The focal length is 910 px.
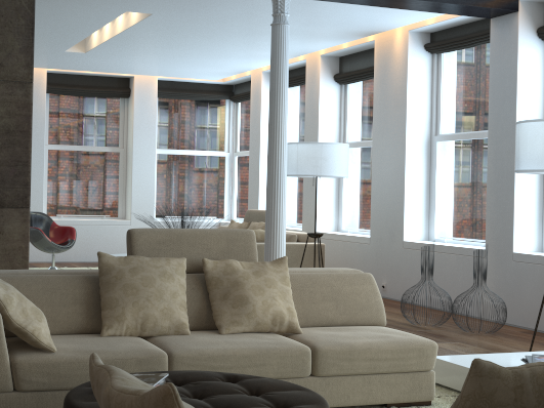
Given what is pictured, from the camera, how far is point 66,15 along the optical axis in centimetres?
945

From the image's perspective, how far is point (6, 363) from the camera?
4104mm

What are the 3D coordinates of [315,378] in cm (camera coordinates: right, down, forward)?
(22, 91, 479)

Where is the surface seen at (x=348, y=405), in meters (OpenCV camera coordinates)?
(0.40, 1.06, 4.88)

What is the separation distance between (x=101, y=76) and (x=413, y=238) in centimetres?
648

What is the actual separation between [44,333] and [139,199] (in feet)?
34.0

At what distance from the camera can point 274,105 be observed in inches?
305

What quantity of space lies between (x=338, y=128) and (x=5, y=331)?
8101 millimetres

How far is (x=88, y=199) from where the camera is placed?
47.6 feet

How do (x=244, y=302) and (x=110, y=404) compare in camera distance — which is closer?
(x=110, y=404)

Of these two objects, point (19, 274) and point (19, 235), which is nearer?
point (19, 274)

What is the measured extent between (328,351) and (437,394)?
97 cm

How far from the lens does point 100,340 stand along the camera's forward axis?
4565mm

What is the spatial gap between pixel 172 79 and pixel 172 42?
3701 millimetres

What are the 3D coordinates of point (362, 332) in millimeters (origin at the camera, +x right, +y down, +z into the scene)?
(502, 723, 5196)

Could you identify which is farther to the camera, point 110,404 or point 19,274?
point 19,274

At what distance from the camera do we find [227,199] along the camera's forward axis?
1554 cm

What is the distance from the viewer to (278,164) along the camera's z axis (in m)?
7.73

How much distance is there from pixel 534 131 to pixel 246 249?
2.43m

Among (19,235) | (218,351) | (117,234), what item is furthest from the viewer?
(117,234)

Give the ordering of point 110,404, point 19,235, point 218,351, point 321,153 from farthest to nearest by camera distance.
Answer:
point 321,153 → point 19,235 → point 218,351 → point 110,404

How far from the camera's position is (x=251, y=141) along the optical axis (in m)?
14.0

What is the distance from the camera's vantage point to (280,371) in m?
4.69
